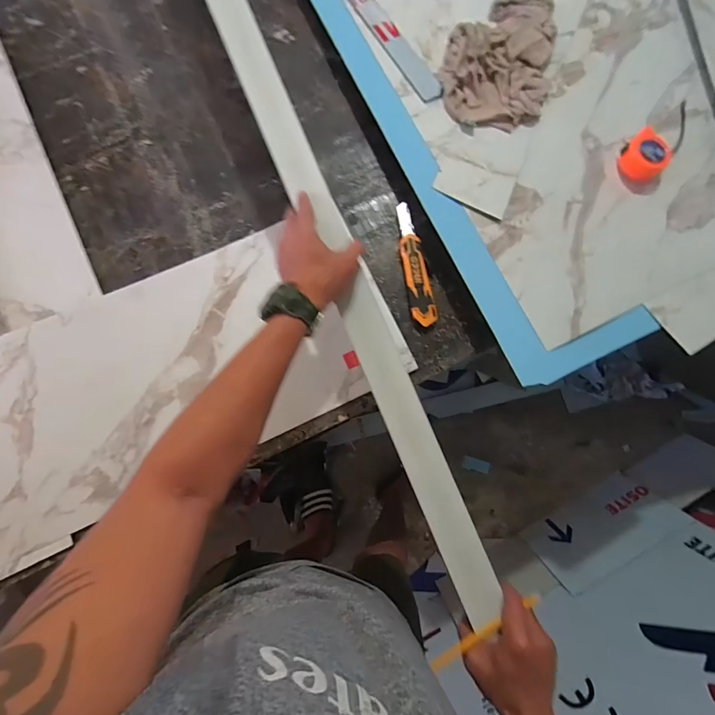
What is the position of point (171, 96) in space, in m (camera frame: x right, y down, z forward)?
(-0.312, -0.436, 0.669)

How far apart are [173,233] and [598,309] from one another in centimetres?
67.9

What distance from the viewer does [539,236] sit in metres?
0.629

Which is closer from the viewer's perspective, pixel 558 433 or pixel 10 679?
pixel 10 679

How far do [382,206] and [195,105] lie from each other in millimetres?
359

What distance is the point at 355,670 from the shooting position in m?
0.304

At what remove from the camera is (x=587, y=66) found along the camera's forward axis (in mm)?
707

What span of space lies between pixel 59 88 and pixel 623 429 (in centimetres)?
174.8

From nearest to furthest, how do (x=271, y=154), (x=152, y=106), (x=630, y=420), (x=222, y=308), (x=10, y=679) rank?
(x=10, y=679)
(x=271, y=154)
(x=222, y=308)
(x=152, y=106)
(x=630, y=420)

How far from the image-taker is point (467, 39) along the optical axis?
67.1cm

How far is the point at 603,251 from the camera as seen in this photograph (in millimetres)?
626

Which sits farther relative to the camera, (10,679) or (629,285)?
(629,285)

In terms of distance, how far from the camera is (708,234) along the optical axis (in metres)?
0.634

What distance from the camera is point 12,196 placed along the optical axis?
620 millimetres

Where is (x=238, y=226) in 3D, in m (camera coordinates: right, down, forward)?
(-0.188, -0.208, 0.630)

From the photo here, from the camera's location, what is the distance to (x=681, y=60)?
715mm

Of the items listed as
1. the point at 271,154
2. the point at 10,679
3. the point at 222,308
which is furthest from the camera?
the point at 222,308

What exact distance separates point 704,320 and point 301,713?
71.6cm

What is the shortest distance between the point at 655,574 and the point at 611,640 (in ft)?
0.813

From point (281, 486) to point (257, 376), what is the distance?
38.93 inches

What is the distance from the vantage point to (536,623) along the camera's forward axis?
0.433 meters

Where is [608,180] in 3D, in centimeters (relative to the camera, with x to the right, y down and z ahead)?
(42.5, -29.9, 66.3)

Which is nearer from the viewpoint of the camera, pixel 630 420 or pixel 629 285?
pixel 629 285
